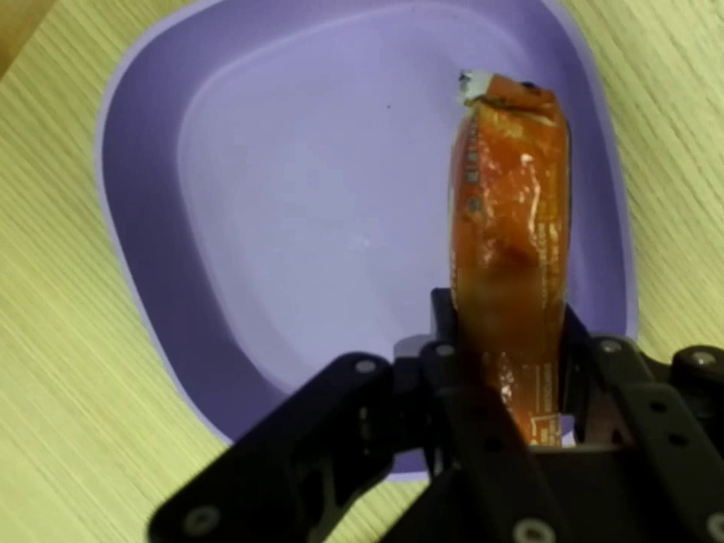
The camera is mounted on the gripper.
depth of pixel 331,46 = 19.7 cm.
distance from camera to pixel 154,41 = 18.6 cm.
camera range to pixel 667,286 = 19.2 cm.
